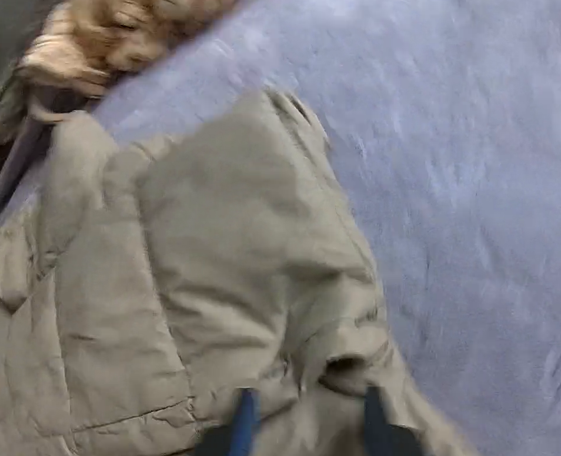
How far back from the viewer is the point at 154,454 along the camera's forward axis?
13.7cm

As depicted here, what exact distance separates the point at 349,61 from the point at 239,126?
0.116m

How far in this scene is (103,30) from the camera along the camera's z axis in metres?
0.417

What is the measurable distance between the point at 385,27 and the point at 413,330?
0.780 ft

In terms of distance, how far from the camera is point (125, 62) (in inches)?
18.52

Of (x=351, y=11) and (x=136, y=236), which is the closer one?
(x=136, y=236)

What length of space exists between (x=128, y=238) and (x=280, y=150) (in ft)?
0.322

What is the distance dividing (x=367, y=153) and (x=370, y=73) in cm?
7.4

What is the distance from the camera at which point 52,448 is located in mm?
169

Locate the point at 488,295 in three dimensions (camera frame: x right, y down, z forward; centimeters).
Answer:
(9.2, 2.6, 13.7)

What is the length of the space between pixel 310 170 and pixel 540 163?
0.121m

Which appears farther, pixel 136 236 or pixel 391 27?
pixel 391 27

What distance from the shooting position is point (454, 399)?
12.4 centimetres

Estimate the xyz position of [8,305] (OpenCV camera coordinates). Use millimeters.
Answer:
(-278, 59, 283)

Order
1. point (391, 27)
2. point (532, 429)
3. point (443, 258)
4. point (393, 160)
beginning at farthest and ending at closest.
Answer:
point (391, 27), point (393, 160), point (443, 258), point (532, 429)

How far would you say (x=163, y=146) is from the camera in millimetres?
261

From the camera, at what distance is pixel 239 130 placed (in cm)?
19.0

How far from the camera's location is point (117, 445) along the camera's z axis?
146 millimetres

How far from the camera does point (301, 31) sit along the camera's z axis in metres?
0.298

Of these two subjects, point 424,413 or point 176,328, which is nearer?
point 424,413

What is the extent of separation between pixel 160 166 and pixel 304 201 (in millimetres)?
93

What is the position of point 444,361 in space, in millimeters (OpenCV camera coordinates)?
(70, 55, 134)

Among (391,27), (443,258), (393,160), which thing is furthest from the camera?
(391,27)
